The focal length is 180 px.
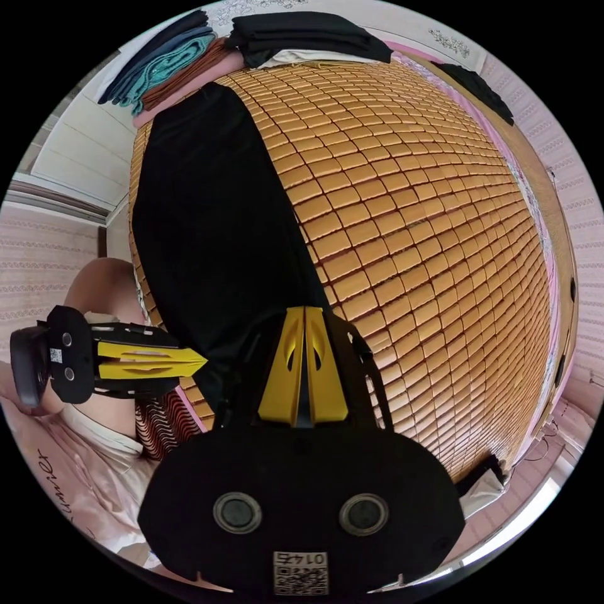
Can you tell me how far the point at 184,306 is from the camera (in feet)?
0.561

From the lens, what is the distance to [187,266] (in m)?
0.168

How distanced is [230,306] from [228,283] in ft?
0.077

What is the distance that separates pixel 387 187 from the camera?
159mm

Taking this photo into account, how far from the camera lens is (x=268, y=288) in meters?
0.167

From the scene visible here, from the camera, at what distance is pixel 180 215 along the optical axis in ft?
0.531

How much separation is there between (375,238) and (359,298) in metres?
0.064

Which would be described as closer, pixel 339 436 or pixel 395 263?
pixel 339 436

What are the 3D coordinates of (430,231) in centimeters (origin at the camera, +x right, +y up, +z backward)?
(14.5, 8.7, -15.9)

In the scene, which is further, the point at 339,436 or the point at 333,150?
the point at 333,150

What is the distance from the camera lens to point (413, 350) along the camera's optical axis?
0.169 meters

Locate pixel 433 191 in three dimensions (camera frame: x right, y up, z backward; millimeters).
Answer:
(163, 145, -155)

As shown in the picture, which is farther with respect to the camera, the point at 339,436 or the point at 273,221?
the point at 273,221

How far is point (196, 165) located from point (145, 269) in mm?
148

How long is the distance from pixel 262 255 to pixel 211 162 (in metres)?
0.147

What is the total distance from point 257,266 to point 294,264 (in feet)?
0.121

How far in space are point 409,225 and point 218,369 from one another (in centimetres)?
26.2

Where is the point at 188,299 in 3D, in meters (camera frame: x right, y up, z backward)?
(-0.126, 0.009, -0.170)

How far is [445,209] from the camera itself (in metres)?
0.156

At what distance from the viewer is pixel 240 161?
15.7cm

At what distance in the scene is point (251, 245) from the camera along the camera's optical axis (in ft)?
0.540
